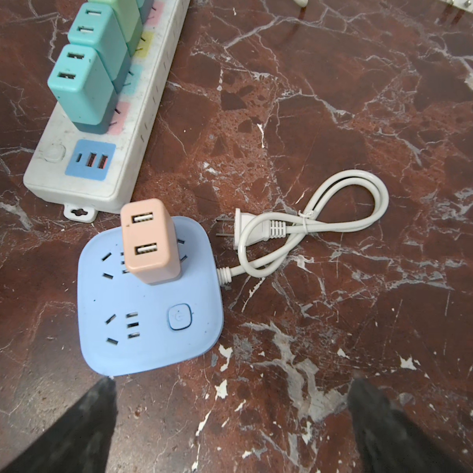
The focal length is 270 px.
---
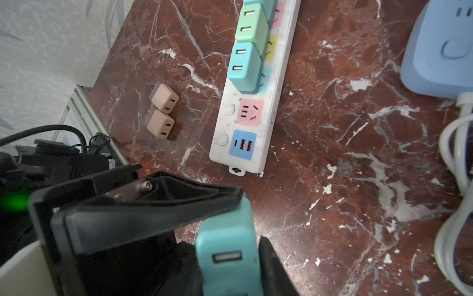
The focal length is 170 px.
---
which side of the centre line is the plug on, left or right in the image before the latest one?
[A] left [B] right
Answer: [A]
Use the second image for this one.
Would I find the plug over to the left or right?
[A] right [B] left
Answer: [B]
